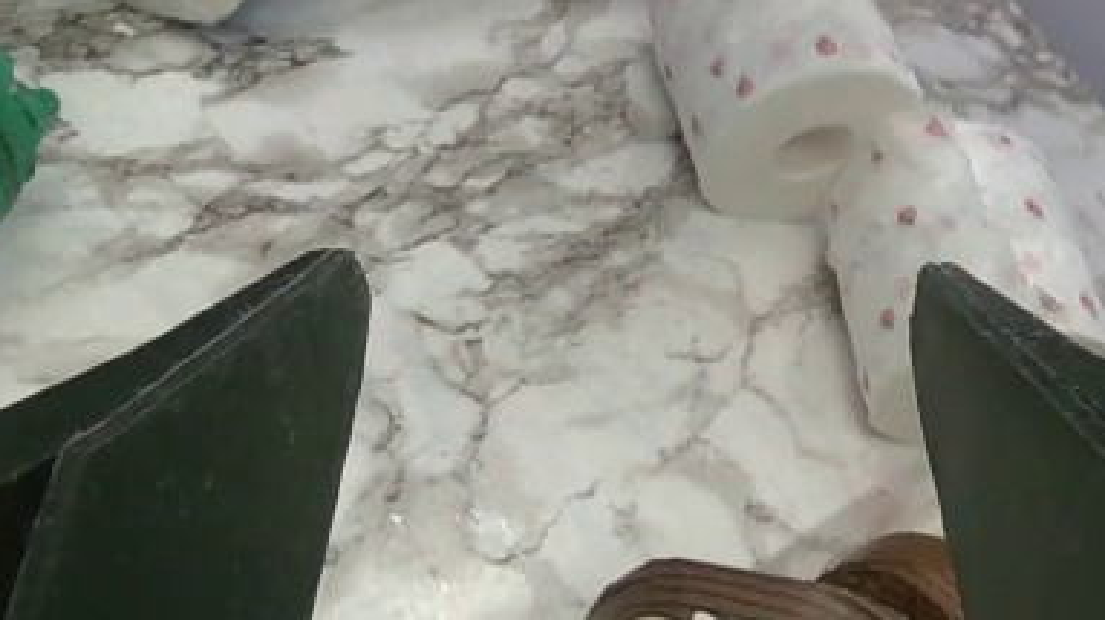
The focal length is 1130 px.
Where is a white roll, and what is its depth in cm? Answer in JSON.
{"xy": [936, 191], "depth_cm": 49.6}
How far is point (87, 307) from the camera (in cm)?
37.2
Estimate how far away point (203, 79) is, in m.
0.45
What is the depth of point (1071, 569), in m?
0.10
